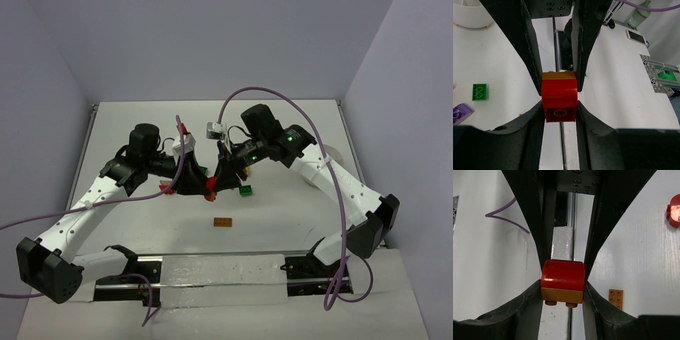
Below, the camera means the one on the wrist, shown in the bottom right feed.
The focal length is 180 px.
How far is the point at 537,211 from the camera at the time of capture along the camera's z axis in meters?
0.112

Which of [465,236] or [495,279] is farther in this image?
[465,236]

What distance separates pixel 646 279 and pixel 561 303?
0.212 m

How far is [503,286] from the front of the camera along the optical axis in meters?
0.548

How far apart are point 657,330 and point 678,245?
0.408m

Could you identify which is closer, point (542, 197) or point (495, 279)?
point (542, 197)

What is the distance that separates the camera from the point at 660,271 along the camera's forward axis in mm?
374

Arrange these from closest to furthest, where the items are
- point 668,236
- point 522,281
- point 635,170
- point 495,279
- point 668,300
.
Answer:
1. point 635,170
2. point 668,300
3. point 668,236
4. point 522,281
5. point 495,279

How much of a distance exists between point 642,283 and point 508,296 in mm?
384

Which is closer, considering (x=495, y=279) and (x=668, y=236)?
(x=668, y=236)

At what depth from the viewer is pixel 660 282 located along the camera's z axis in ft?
1.207

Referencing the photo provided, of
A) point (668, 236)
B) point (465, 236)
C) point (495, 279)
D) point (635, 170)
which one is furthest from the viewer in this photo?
point (465, 236)

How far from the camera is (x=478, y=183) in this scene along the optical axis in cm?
70.1

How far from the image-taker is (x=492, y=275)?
57.4 cm

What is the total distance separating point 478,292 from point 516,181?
0.572 meters

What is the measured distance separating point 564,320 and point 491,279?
293 millimetres

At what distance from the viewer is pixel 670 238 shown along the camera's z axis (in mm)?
381

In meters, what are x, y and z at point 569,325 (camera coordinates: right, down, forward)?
(0.007, 0.175, 0.426)

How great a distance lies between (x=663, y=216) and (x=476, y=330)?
0.443 metres

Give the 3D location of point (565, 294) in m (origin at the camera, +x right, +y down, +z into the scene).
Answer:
(0.000, 0.028, 0.126)

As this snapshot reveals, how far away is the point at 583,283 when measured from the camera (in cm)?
12.6

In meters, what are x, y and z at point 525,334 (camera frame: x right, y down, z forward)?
(-0.021, 0.040, 0.086)

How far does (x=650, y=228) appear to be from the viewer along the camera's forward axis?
0.402 m
